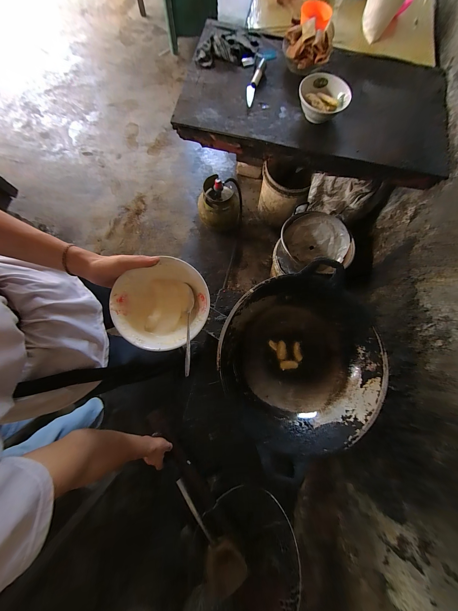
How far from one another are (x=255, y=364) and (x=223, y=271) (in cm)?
95.6

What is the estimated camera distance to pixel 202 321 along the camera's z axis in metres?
0.35

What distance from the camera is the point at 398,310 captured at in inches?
30.63

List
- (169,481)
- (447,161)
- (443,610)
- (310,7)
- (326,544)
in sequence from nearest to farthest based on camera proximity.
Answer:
(443,610) → (447,161) → (310,7) → (326,544) → (169,481)

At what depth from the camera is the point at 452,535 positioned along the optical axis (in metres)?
0.47

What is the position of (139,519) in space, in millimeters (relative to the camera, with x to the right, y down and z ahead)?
(-488, 1166, 1129)

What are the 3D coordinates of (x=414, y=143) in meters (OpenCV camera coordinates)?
(0.671, -0.587, 0.751)

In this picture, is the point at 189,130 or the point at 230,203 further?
the point at 230,203

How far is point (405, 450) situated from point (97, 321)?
958 mm

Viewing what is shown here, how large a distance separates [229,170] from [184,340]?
180.5 cm

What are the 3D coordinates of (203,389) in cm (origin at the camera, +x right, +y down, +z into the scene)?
(-9.4, 31.7, 78.1)

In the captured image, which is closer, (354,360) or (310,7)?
(354,360)

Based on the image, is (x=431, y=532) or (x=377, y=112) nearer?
(x=431, y=532)

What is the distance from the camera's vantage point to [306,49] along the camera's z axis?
2.391 feet

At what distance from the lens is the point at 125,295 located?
350 millimetres

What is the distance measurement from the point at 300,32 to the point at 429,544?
158.8cm

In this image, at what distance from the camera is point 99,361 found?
48.3 cm

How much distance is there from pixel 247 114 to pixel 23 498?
41.62 inches

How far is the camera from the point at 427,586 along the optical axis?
51.1 centimetres

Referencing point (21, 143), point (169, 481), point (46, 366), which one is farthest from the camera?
point (21, 143)

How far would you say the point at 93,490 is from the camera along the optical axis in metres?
1.07

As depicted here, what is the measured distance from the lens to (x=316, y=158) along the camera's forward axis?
0.72 metres

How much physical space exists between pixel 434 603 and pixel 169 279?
97.0 cm
